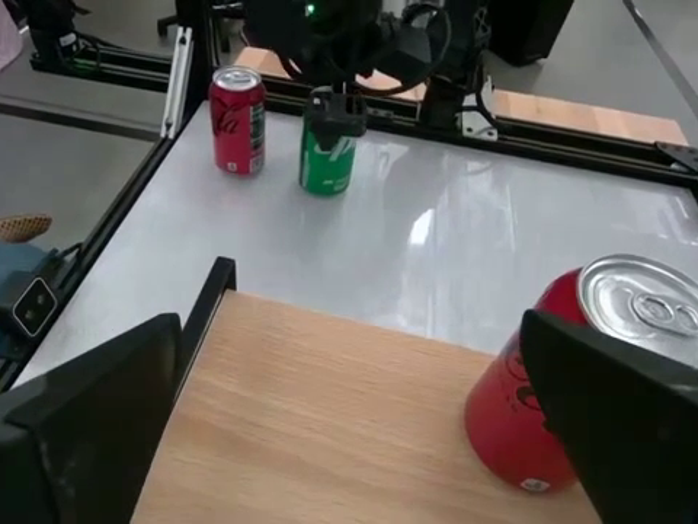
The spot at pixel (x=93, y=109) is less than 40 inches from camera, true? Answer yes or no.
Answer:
no
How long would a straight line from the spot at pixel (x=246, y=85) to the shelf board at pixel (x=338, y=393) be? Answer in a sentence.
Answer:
The real-world distance between the spot at pixel (x=246, y=85) and the shelf board at pixel (x=338, y=393) is approximately 15.0 inches.
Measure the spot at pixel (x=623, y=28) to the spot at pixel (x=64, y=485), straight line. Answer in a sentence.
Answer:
A string stretched from the spot at pixel (x=623, y=28) to the spot at pixel (x=64, y=485) would measure 163.2 inches.
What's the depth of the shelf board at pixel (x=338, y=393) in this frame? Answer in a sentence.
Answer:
The distance between the lens and the shelf board at pixel (x=338, y=393) is 10.7 inches.
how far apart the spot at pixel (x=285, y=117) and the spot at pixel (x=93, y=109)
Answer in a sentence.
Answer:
The spot at pixel (x=285, y=117) and the spot at pixel (x=93, y=109) sit about 69.9 inches from each other.
